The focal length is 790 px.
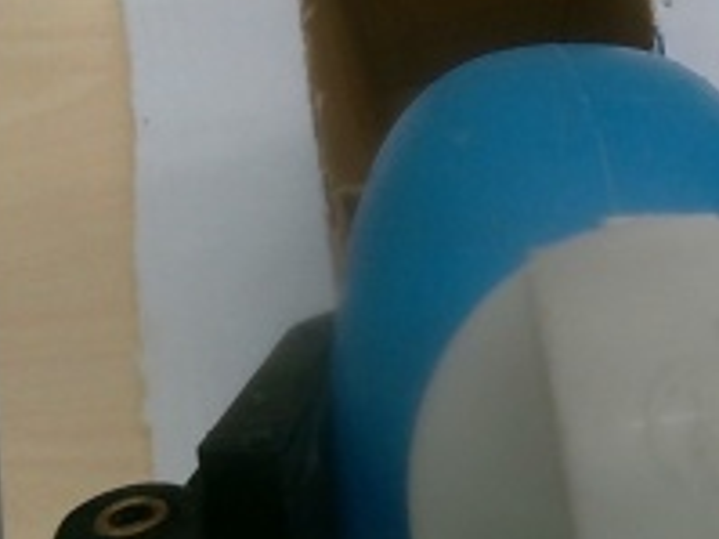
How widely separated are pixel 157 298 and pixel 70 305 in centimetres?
4.8

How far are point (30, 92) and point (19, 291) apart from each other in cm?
10.6

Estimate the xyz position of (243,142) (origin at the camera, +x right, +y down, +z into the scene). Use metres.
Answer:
(-0.055, -0.063, 0.414)

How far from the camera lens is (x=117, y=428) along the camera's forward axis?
0.41 metres

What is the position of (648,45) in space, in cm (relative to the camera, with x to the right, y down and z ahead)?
(8.3, -6.5, 21.8)

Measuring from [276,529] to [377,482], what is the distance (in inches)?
0.40

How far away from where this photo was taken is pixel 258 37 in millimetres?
422

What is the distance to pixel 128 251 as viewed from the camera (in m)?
0.43

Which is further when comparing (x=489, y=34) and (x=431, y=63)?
(x=431, y=63)

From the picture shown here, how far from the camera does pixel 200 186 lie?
16.38 inches

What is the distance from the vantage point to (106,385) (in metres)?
0.42

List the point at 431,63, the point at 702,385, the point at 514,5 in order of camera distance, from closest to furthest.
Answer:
the point at 702,385 → the point at 514,5 → the point at 431,63

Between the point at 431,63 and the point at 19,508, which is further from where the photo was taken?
the point at 19,508

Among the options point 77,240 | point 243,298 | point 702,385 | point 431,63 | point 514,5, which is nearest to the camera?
point 702,385

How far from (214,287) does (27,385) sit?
0.357 feet

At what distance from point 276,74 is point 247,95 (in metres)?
0.02

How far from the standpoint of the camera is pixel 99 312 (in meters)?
0.42

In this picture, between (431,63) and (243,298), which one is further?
(243,298)

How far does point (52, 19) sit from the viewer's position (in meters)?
0.46

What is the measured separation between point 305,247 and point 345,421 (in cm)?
31.7

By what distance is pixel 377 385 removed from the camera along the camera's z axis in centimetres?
7.8

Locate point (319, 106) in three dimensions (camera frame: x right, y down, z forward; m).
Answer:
(-0.010, -0.044, 0.224)

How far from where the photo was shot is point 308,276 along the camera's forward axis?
39.4 cm
